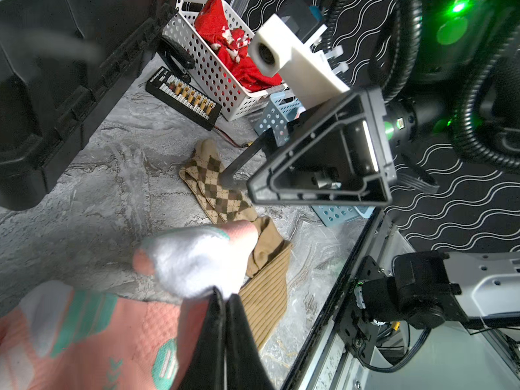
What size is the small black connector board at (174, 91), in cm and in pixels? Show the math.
Actual size ~ 14.1 cm
Edges: (152, 76), (216, 119)
Size in the image = sqrt((216 - 152)**2 + (119 - 76)**2) = 77 px
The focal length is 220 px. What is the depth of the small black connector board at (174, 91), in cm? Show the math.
Depth = focal length * actual size / size in the image = 220 * 14.1 / 77 = 40.3 cm
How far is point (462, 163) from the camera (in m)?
0.473
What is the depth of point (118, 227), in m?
0.281
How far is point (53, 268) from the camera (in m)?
0.233
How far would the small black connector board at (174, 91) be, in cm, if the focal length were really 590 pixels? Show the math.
Depth = focal length * actual size / size in the image = 590 * 14.1 / 77 = 108.0 cm
